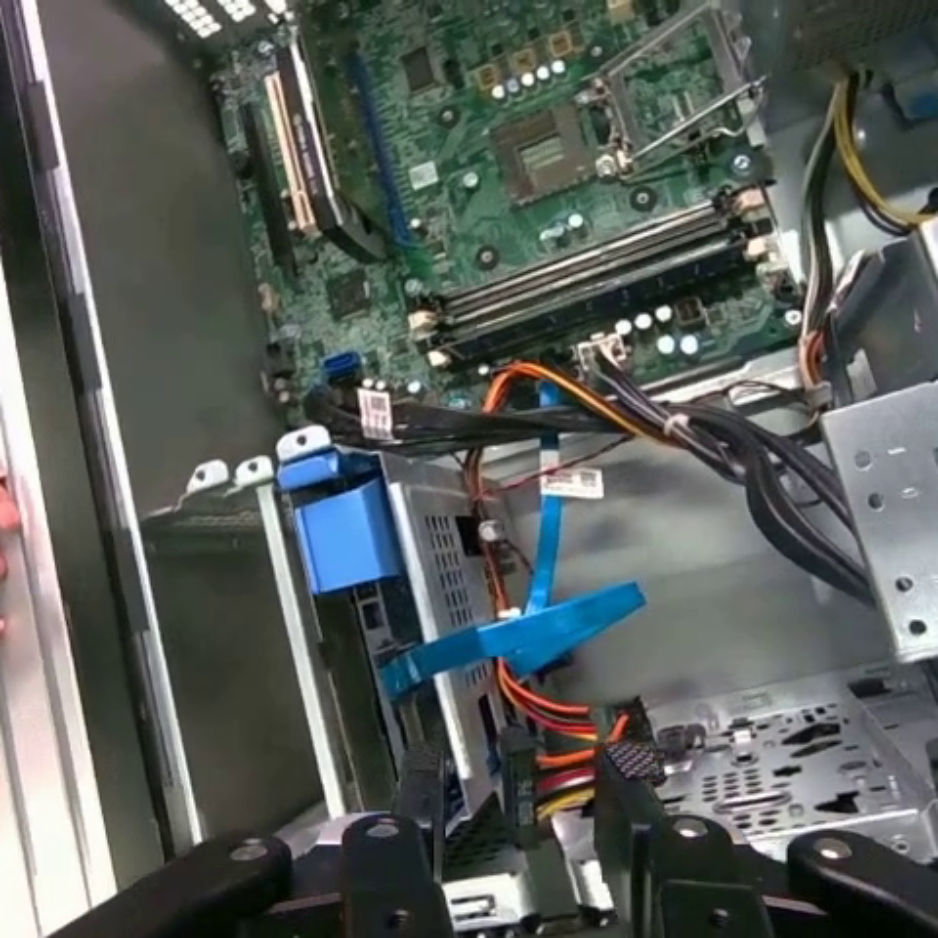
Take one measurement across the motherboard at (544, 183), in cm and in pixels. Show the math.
Real size: about 25.6 cm
Edge pixels: (247, 222), (761, 155)
Apparent size = sqrt((761 - 247)^2 + (222 - 155)^2) = 518 px
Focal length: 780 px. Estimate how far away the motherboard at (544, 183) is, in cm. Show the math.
Depth = focal length * real size / apparent size = 780 * 25.6 / 518 = 38.5 cm
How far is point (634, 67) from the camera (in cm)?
35.2
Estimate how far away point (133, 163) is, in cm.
31.0
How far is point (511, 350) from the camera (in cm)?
35.4
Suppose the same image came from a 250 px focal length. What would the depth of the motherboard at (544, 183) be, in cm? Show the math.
Depth = focal length * real size / apparent size = 250 * 25.6 / 518 = 12.4 cm
